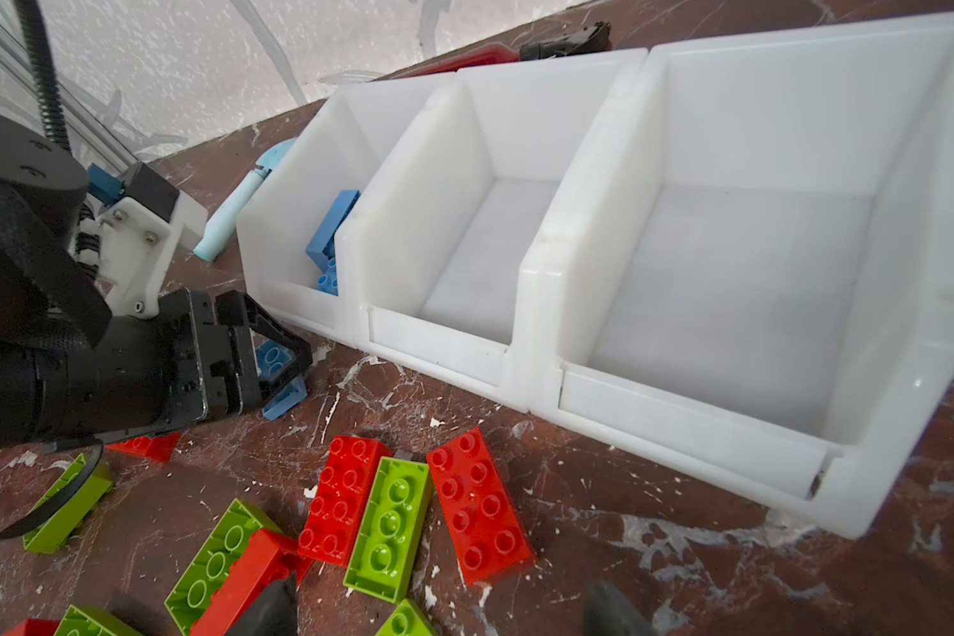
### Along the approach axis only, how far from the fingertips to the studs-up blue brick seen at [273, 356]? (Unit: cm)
21.1 cm

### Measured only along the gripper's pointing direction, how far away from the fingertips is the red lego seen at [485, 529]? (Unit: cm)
8.1 cm

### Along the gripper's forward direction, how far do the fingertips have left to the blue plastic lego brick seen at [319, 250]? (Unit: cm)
27.3 cm

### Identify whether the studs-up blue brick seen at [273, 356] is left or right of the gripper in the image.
left

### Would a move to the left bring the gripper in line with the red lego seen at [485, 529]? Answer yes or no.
no

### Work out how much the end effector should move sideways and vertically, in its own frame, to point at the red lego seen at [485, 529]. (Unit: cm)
2.6 cm to the right / 6.8 cm down

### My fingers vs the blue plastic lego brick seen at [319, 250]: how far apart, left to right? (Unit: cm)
8.5 cm to the left

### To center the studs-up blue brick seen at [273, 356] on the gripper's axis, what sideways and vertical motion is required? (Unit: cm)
11.0 cm to the left / 5.0 cm down

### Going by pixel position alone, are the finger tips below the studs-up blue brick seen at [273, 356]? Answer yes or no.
yes

